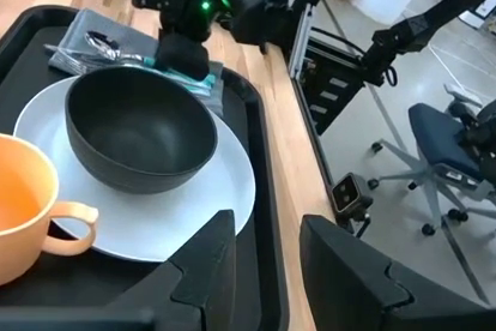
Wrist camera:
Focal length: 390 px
Q1. Would cropping away the left half of this picture keep the handle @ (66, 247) in view?
A1. no

Q2. To hide the handle, which half of the photo should you cover, the left or right?
A2. left

